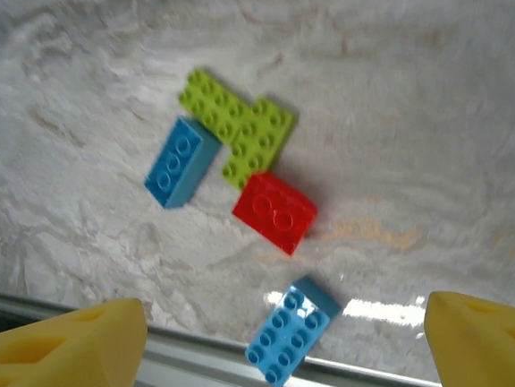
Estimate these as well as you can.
Q1. What is the projected distance from the fingertips to the legos along the approach direction? Use cm.
A1. 11.6 cm

Q2. Sideways adjustment for the legos? Use cm.
A2. Left by 0.6 cm

